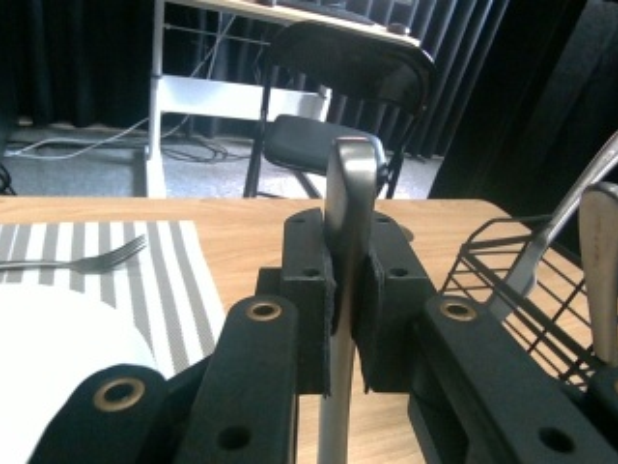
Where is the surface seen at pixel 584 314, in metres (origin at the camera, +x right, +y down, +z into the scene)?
(0.309, 0.092, 0.476)

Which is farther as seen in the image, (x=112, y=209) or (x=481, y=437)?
(x=112, y=209)

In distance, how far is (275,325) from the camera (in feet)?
0.220

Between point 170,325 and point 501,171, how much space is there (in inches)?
56.69

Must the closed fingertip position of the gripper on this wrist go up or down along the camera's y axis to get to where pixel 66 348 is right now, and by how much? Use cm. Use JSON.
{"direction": "down", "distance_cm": 5.8}

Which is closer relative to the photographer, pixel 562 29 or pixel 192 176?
pixel 562 29

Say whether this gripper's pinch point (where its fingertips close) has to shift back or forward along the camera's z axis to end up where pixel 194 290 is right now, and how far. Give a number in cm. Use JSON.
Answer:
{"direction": "forward", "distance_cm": 25.0}

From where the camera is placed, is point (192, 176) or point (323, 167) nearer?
point (323, 167)

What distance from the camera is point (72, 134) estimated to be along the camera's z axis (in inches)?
74.39

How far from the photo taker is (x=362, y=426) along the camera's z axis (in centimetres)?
29.0

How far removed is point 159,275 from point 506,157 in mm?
1403

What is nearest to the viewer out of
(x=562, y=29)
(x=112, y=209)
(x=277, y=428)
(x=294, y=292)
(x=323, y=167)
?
(x=277, y=428)

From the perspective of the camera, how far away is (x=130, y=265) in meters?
0.373

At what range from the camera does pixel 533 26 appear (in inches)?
50.07

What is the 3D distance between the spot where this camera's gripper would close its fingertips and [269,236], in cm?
35.6

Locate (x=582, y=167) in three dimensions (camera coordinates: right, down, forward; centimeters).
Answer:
(87.4, -20.7, 135.8)

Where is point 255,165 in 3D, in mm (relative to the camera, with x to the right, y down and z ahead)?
(-155, -193, 1215)

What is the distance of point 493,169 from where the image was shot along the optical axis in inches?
58.68

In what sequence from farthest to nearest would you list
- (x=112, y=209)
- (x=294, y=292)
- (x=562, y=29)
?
(x=562, y=29), (x=112, y=209), (x=294, y=292)

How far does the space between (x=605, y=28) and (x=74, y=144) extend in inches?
79.12

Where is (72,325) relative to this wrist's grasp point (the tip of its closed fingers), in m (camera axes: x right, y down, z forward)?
(-0.139, 0.045, 0.117)

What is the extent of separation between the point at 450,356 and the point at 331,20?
153.9cm

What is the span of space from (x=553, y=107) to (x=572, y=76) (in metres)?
0.102

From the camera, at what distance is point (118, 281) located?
35.2 centimetres

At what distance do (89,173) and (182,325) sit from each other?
5.179 ft

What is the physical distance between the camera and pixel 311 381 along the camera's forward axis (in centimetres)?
8.2

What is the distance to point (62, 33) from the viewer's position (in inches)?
67.87
